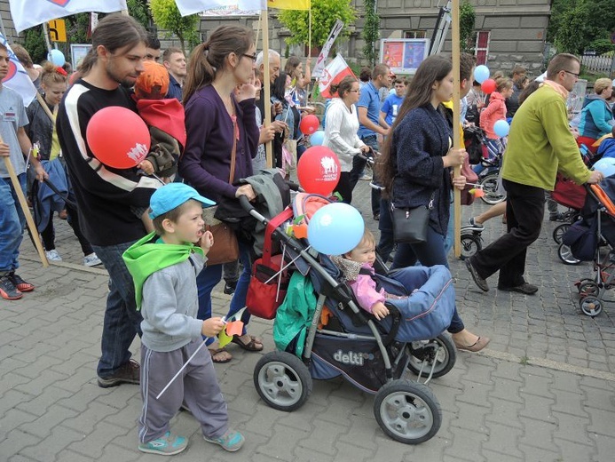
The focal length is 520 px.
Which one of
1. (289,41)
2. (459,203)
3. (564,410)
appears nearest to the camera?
(564,410)

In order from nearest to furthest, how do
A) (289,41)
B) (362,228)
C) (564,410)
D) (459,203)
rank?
(362,228), (564,410), (459,203), (289,41)

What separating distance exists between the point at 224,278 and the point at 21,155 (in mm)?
2217

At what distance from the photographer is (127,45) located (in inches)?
105

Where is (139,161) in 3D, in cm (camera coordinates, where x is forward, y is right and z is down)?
(267, -86, -36)

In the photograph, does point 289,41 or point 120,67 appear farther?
point 289,41

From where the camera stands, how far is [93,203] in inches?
112

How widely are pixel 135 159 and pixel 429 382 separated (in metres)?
2.30

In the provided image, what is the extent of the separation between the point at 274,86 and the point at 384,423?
454 centimetres

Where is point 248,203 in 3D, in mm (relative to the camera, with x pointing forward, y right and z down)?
(2996, -336, -155)

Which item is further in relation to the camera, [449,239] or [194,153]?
[449,239]

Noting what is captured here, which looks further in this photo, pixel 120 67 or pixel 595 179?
pixel 595 179

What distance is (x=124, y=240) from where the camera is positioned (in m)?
2.93

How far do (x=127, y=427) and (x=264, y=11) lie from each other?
3022mm

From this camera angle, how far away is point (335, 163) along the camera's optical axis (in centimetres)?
341

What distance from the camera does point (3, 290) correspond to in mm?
4637

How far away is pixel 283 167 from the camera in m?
5.82

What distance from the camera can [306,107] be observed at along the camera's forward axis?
7812 mm

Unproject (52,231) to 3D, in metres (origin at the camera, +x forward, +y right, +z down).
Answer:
(5.71, -2.78, 0.00)

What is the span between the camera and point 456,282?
5328 millimetres

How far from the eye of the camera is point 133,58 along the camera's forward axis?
2.71 m

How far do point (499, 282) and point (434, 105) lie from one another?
2.32 m

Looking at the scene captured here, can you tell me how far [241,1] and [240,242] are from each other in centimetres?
191
